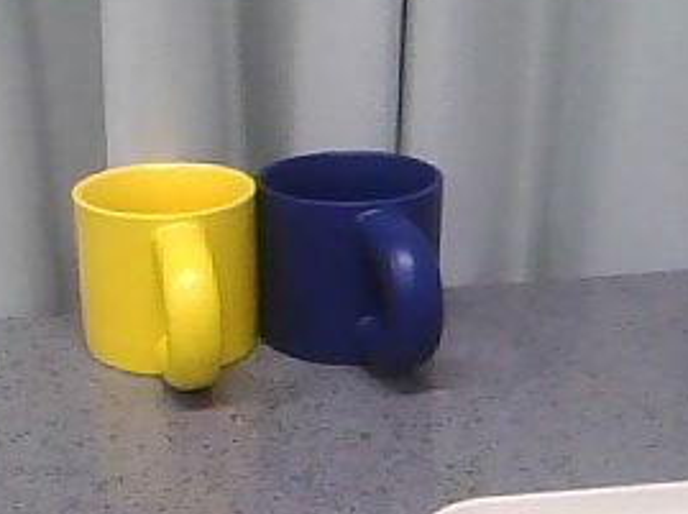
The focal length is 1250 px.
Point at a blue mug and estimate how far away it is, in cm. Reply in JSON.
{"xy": [344, 216], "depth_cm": 56.9}
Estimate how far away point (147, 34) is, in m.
0.62
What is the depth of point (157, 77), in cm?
63.3
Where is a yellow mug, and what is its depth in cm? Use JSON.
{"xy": [167, 228], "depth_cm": 56.9}
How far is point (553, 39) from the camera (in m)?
0.65
